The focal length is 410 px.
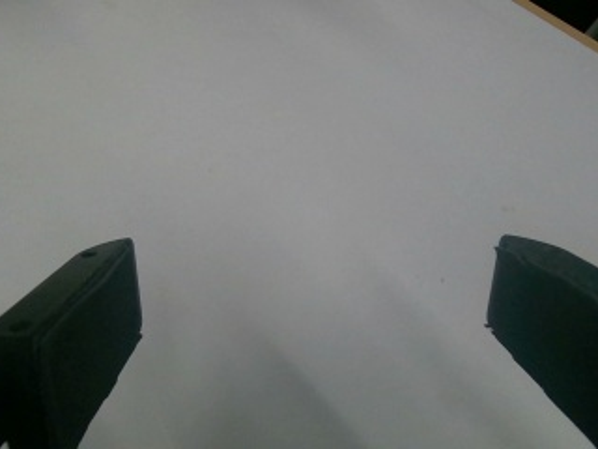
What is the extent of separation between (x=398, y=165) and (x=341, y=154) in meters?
0.031

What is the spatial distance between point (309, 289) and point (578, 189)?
0.180m

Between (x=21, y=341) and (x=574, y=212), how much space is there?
0.252m

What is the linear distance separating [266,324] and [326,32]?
20.6cm

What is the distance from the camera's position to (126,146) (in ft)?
0.561

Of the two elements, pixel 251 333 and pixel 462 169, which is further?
pixel 462 169

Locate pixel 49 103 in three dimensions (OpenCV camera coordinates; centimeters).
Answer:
(-11.1, -5.4, 17.4)

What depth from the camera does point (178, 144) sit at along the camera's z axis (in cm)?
17.9

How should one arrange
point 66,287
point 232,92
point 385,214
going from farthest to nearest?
point 232,92 > point 385,214 > point 66,287

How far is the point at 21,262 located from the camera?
0.131 m

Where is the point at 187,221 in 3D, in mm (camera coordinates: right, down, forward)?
(-44, -1, 157)

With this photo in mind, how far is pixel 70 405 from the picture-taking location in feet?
0.199

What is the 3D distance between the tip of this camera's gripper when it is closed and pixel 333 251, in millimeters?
55

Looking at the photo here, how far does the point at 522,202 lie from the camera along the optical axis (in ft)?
0.707

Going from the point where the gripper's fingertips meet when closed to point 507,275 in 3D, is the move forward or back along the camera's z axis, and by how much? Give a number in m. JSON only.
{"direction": "back", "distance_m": 0.025}

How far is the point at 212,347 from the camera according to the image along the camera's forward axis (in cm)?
13.2

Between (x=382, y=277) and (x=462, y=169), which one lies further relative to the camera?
(x=462, y=169)

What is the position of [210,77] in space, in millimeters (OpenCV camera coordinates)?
(-47, -77, 212)

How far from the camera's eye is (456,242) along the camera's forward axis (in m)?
0.188

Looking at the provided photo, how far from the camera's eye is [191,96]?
0.199 meters

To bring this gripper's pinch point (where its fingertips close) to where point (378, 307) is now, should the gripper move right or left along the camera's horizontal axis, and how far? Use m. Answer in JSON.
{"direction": "right", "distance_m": 0.027}

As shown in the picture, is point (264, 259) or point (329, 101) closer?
point (264, 259)

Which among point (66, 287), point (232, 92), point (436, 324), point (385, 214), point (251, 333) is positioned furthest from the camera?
point (232, 92)

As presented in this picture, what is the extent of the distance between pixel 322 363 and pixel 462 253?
86 mm

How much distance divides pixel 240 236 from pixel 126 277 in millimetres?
78

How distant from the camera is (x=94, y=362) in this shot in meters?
0.069

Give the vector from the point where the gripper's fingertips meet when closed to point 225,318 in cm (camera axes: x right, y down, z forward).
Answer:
(-2.9, 2.6, 2.6)
